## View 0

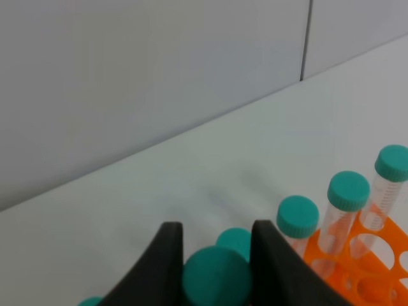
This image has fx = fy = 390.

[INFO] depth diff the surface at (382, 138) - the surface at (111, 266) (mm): 118
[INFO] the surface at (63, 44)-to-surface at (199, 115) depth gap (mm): 140
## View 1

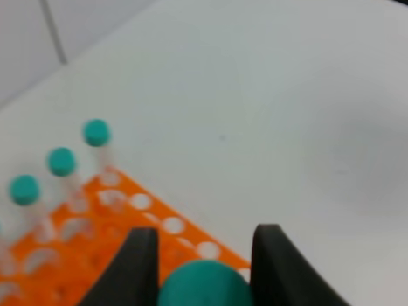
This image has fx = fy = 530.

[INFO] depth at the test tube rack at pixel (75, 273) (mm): 404
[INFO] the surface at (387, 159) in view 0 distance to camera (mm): 243
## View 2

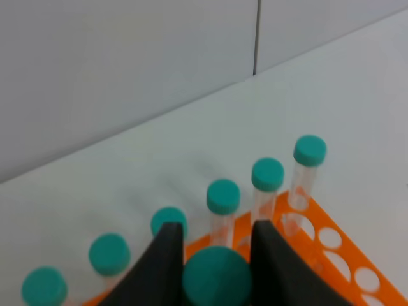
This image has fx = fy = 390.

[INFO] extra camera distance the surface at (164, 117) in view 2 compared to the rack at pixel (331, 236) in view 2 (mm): 128
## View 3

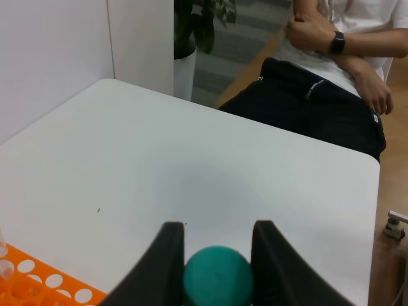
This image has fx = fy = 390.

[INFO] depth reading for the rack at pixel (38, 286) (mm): 405
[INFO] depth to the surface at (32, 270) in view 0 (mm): 338
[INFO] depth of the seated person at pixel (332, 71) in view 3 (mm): 1141
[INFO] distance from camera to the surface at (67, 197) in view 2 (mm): 408
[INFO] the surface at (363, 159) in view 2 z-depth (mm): 463
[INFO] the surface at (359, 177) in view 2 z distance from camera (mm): 443
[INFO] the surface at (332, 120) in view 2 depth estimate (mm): 511
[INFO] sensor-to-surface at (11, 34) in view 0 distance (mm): 317
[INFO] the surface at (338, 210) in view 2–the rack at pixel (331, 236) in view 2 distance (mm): 45
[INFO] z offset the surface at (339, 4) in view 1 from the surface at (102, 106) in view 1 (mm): 120
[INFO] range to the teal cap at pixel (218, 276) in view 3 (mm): 104
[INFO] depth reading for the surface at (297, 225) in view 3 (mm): 565
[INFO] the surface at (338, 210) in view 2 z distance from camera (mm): 409
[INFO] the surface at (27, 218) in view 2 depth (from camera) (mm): 390
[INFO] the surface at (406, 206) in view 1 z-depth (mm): 458
